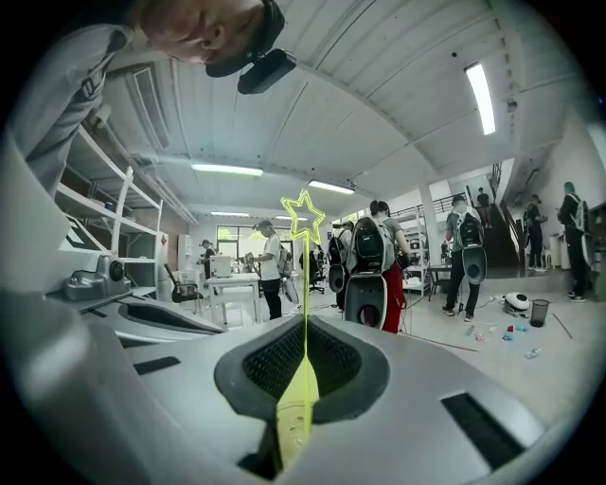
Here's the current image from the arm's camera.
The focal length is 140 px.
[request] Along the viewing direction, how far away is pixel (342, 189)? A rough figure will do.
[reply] It's about 129in away.
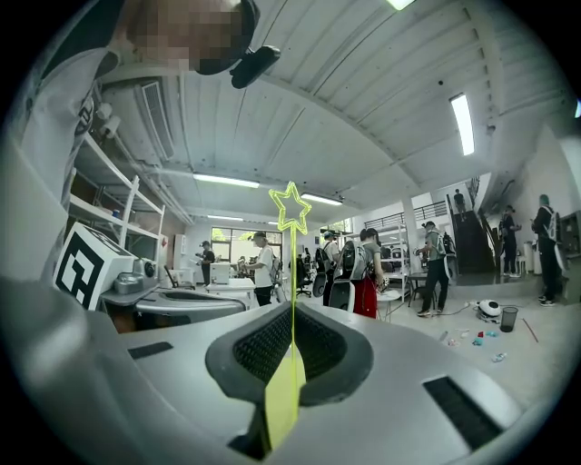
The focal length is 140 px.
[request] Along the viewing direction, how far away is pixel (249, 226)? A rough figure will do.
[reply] It's about 206in away.
